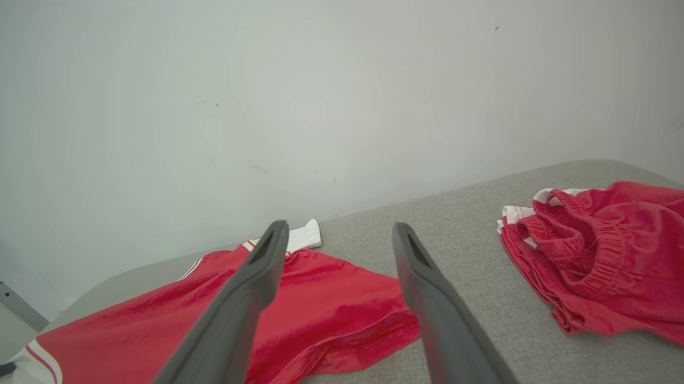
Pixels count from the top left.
Between the surface at [363, 39] and the shirt at [332, 299], the one closer to the camera is the shirt at [332, 299].
Between the surface at [171, 194] and the surface at [297, 113], the one closer to the camera is the surface at [297, 113].
The depth of the surface at [212, 119] is 581 millimeters.
The distance from the surface at [142, 25] to the shirt at [332, 299] is 633 millimeters.
The distance from the camera to the surface at [609, 132] is 507 millimeters.
The distance from the surface at [171, 194] to the surface at [363, 39] is 595 millimeters.
Between the surface at [254, 167] and the surface at [297, 113], the distance is 168 millimeters.
